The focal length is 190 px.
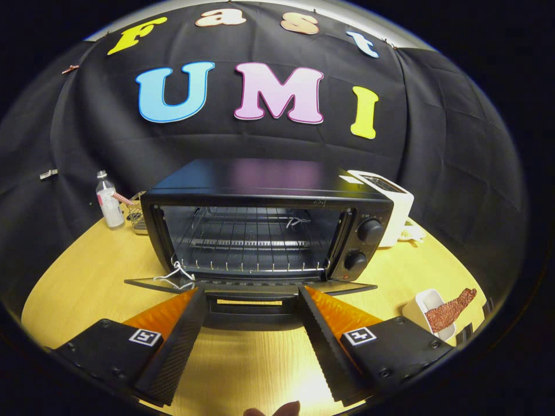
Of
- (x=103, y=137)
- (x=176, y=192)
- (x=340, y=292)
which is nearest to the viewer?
(x=176, y=192)

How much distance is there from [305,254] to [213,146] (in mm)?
552

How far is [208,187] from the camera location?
0.697 ft

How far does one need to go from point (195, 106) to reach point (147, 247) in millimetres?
575

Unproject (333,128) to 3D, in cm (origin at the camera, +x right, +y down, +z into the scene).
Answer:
(24.7, -38.6, 71.8)

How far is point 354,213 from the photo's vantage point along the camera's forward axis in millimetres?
223

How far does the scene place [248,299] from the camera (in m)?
0.134

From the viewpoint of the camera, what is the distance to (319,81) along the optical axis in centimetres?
60.9

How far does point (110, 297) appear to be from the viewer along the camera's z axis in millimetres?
193

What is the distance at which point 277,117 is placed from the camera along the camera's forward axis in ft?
2.132

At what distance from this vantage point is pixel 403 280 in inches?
11.80

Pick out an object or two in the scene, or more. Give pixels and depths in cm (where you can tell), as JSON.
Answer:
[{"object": "clear plastic bottle", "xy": [110, 200]}, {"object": "wire rack", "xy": [250, 242]}, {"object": "wooden table", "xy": [78, 283]}, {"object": "white toaster", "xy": [400, 212], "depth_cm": 36.5}, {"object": "small white dish", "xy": [425, 307]}, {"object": "toaster oven", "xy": [269, 222], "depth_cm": 41.4}]

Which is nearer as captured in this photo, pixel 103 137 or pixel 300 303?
pixel 300 303

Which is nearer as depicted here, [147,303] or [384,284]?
[147,303]

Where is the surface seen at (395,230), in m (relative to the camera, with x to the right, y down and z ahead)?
(0.288, 0.058, 0.389)

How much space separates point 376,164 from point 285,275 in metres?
0.834

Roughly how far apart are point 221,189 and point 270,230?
0.676ft

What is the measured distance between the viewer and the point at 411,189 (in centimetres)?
90.3
